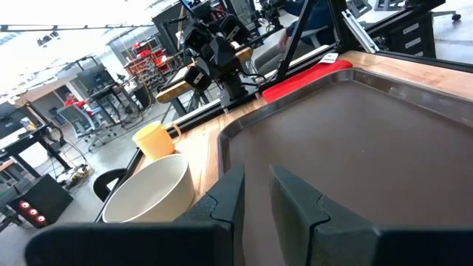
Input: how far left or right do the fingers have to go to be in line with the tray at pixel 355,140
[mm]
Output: Approximately 169 millimetres to the right.
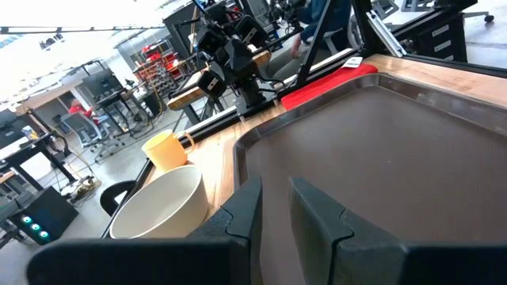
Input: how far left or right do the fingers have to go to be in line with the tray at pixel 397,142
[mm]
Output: Approximately 191 millimetres to the right.
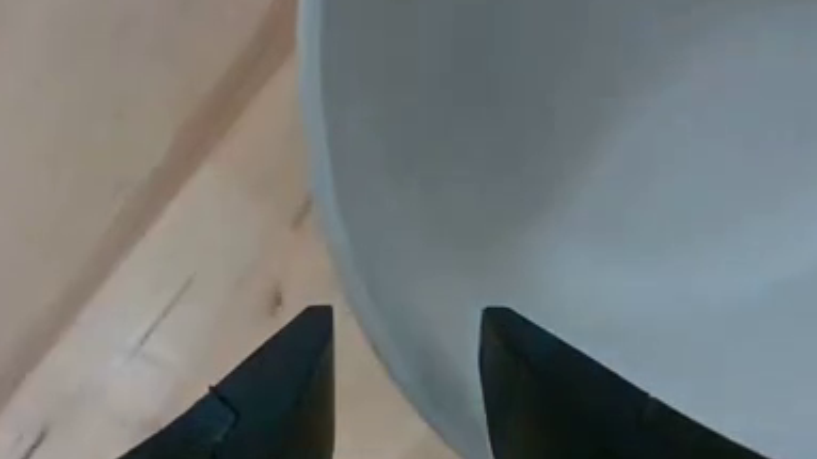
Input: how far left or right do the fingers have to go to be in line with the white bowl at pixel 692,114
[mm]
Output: Approximately 67 millimetres to the right.
